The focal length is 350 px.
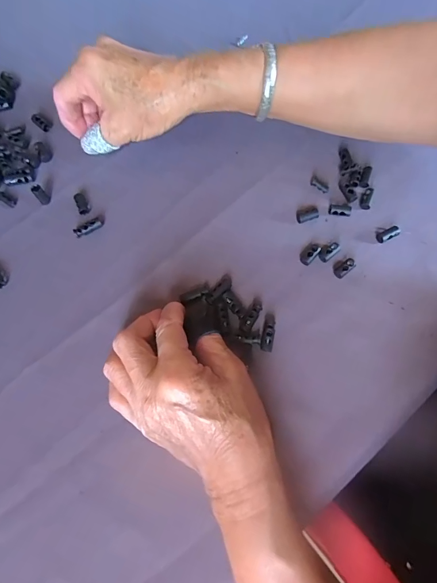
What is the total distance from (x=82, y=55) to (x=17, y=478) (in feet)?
1.031

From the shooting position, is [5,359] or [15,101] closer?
[5,359]

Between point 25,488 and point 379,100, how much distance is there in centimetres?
38.6

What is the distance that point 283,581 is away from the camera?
0.195 m

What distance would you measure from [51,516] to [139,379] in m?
0.122

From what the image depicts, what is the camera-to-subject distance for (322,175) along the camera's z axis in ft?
1.075

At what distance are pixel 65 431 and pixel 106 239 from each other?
0.156 metres

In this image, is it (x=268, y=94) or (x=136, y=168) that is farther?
(x=136, y=168)

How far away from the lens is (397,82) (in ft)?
0.843

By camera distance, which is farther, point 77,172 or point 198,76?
point 77,172

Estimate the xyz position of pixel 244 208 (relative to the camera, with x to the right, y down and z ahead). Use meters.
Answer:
(0.023, -0.076, 0.320)

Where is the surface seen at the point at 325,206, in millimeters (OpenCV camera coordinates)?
(97, -76, 316)

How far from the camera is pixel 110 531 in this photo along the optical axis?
0.242 metres

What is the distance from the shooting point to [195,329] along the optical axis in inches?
10.62

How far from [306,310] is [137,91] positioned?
0.214 m

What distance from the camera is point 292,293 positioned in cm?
29.2

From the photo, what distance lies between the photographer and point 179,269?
299 mm

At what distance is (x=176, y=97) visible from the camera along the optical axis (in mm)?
269

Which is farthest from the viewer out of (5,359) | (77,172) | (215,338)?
(77,172)

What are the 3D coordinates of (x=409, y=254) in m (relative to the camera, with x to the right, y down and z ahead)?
(0.165, -0.032, 0.303)

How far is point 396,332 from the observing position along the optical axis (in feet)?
0.925

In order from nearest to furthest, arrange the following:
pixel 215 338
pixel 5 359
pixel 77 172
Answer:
pixel 215 338
pixel 5 359
pixel 77 172

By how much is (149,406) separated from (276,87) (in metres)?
0.247
